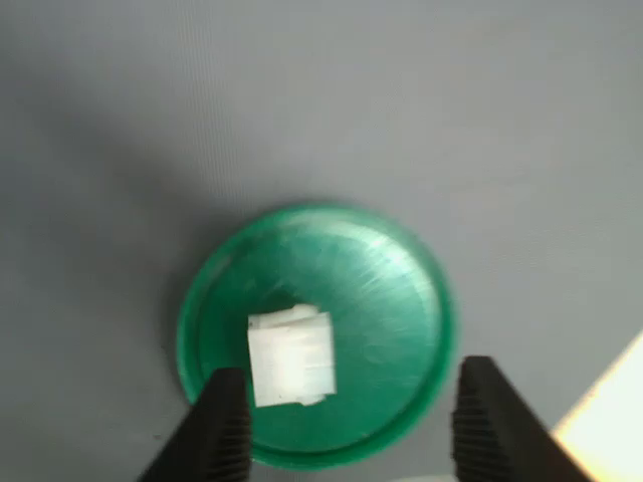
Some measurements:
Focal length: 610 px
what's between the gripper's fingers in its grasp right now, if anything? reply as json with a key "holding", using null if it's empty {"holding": null}
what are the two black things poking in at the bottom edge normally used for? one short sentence they're gripper fingers, used for grabbing and holding things.
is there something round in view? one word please yes
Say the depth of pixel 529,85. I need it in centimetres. Maybe 17.7 centimeters.
